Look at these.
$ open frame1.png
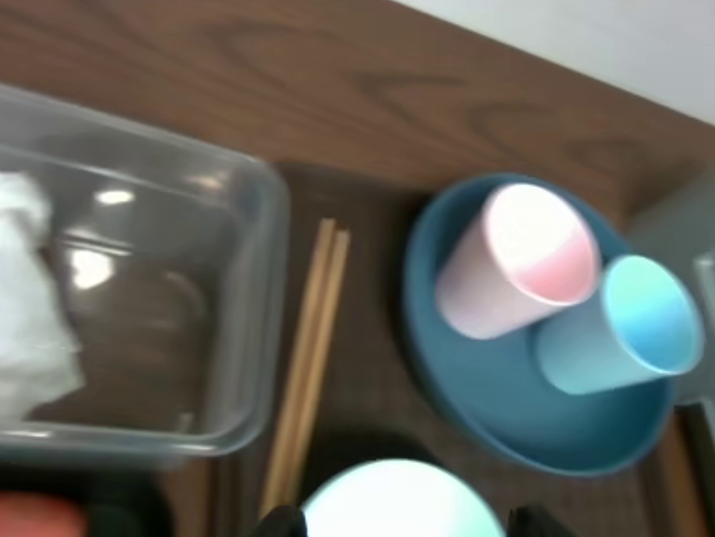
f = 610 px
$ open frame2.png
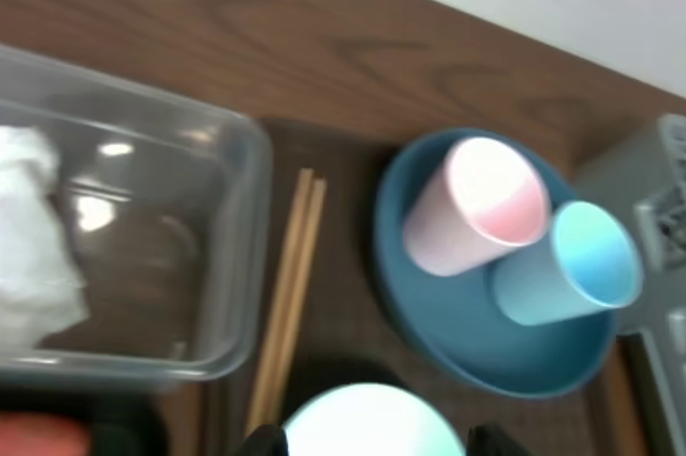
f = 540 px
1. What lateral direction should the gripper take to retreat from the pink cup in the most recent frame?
left
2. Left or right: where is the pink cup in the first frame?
right
